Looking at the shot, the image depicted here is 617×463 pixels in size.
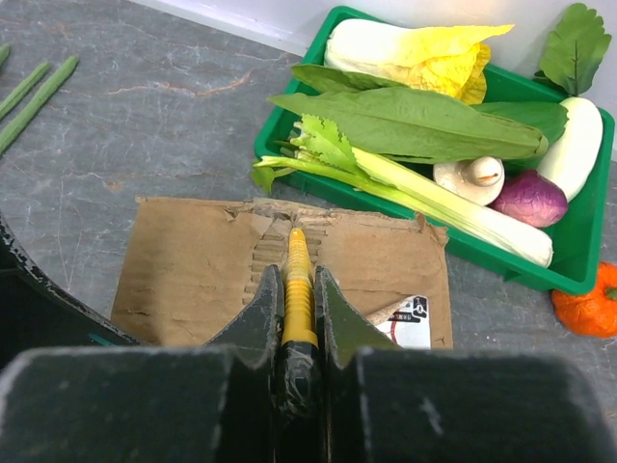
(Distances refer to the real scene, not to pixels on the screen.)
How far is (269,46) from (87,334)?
0.467 meters

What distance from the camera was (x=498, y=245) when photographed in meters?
0.386

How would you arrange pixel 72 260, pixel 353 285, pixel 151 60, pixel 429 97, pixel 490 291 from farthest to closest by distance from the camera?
pixel 151 60
pixel 490 291
pixel 72 260
pixel 429 97
pixel 353 285

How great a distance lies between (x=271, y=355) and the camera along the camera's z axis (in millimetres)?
73

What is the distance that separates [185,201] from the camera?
221 mm

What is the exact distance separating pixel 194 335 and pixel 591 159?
1.515 ft

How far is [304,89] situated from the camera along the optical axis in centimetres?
42.4

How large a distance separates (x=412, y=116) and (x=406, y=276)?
0.639 feet

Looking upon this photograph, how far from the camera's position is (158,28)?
51.0 cm

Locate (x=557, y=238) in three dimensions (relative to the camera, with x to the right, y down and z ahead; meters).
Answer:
(0.293, 0.008, 0.436)

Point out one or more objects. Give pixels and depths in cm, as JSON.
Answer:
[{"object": "yellow knife", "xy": [297, 247], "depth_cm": 16.2}]

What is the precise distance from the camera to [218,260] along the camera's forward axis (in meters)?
0.210

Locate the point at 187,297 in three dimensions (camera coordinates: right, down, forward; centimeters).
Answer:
(-6.4, 3.5, 20.2)

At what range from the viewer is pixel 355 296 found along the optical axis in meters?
0.212

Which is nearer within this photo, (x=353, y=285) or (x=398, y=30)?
(x=353, y=285)

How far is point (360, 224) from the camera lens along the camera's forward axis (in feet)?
0.746

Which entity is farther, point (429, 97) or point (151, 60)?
point (151, 60)

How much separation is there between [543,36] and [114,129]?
20.18 inches
